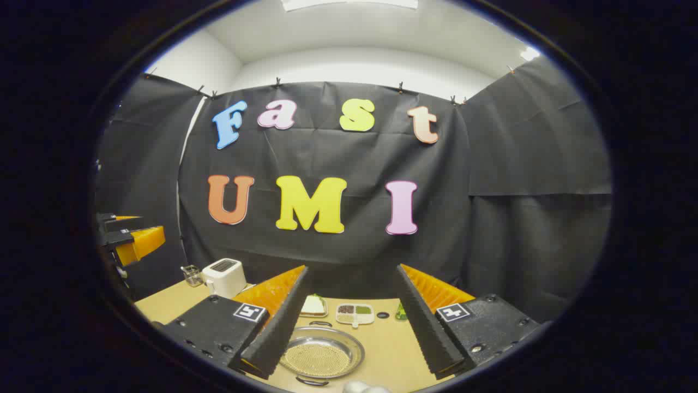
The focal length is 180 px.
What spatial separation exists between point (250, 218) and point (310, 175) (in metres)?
0.401

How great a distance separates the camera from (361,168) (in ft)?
2.928

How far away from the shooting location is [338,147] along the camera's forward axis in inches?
35.26

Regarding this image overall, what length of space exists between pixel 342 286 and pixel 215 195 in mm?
883

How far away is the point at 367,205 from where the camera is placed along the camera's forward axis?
0.876m

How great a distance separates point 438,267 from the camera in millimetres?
851

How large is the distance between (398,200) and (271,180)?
66.7 cm

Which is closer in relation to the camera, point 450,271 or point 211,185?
point 211,185

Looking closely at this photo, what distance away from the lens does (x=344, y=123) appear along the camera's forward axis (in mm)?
921

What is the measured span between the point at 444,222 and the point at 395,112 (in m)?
0.798

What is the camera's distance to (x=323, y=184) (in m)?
0.870

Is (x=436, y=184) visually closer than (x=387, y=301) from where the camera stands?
No

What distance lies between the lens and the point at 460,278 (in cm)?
82.1

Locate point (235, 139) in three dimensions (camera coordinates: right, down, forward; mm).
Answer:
(-663, -398, 790)

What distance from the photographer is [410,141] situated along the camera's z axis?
0.915 meters

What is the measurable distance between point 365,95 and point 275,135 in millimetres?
626

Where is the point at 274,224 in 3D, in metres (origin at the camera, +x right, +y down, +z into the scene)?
(-0.393, 0.139, 0.831)

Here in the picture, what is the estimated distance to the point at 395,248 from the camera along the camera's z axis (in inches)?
34.02

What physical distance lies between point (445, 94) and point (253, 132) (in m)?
1.390

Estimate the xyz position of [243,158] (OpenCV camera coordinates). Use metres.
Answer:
(-0.579, -0.258, 0.794)
